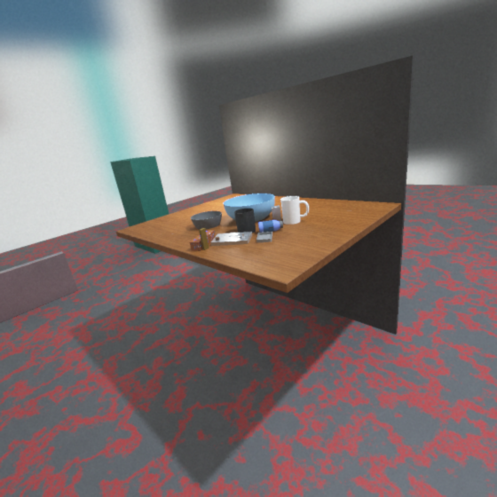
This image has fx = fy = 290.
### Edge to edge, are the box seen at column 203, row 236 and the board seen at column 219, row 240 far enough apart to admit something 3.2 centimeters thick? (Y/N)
N

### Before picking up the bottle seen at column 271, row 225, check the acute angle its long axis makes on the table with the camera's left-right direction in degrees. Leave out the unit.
3

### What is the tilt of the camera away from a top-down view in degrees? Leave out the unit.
69

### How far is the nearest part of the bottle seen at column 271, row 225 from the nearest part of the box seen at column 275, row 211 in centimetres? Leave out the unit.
10.0

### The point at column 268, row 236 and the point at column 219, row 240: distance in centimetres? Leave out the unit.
19.1

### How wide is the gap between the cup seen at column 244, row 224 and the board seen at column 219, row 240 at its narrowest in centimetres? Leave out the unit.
1.4

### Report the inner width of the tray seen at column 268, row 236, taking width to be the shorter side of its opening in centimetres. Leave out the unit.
5.3

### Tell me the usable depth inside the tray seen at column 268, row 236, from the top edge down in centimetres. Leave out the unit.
1.1

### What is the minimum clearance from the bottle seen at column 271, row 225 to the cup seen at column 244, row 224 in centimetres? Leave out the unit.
1.7

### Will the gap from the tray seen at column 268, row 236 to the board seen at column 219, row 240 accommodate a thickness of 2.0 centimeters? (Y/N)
Y

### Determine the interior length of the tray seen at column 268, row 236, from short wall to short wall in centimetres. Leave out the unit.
8.1

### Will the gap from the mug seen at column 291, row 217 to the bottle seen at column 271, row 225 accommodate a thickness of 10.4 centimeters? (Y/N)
N

